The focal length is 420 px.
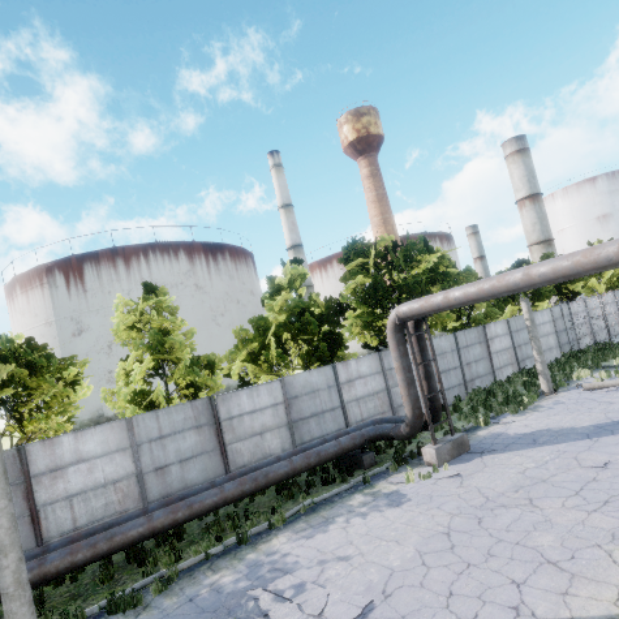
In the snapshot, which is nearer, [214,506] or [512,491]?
[512,491]

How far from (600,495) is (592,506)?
1.83ft

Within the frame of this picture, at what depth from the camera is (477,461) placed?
12.8 m

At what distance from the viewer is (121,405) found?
649 inches

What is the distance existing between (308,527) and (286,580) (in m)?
2.51

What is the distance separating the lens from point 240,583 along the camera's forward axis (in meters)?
8.67

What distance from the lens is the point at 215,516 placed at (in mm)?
12057

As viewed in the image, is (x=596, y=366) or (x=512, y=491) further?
(x=596, y=366)

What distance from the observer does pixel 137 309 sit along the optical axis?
17.8 metres

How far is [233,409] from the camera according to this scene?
1523 centimetres

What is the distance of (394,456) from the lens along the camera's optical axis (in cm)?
1411

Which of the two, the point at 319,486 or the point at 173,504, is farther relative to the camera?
the point at 319,486

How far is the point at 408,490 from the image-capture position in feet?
38.6

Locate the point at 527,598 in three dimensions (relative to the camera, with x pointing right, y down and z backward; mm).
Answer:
(3398, 4538, -6324)

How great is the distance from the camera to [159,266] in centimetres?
7764

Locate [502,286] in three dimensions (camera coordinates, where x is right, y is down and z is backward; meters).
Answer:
(4.96, -0.57, -10.83)

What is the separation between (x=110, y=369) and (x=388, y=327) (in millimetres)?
70678

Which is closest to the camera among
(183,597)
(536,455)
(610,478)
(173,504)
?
(183,597)

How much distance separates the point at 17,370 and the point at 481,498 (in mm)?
14816

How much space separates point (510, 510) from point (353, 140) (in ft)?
233

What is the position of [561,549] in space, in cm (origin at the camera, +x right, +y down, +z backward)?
(457, 438, -741)

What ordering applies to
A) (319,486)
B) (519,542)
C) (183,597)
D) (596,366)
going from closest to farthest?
(519,542), (183,597), (319,486), (596,366)

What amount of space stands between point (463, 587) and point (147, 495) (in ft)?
33.3
